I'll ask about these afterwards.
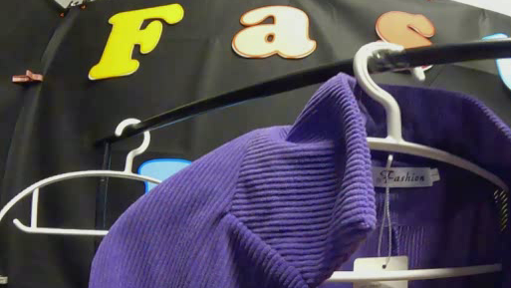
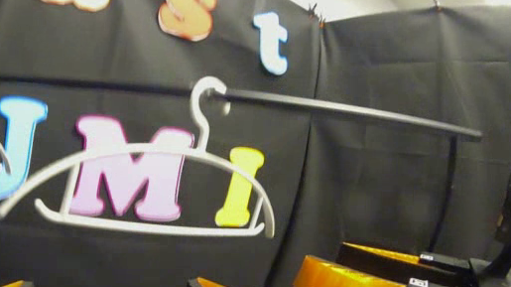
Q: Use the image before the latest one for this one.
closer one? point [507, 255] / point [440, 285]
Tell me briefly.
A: Of point [507, 255] and point [440, 285], nearest the camera position is point [507, 255].
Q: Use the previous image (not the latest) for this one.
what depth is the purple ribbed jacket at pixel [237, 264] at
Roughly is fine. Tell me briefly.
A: The depth of the purple ribbed jacket at pixel [237, 264] is 15 cm.
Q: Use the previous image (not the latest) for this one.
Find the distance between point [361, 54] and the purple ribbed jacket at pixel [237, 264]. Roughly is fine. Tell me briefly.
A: Going straight from point [361, 54] to the purple ribbed jacket at pixel [237, 264] covers 18 cm.
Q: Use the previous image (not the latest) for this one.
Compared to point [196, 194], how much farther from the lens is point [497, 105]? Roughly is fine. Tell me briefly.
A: Taking point [196, 194] as the reference, point [497, 105] is farther away by 47 cm.
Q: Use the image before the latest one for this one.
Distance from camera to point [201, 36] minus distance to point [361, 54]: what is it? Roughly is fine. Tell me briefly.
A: The distance from the camera to point [201, 36] exceeds that to point [361, 54] by 62 cm.
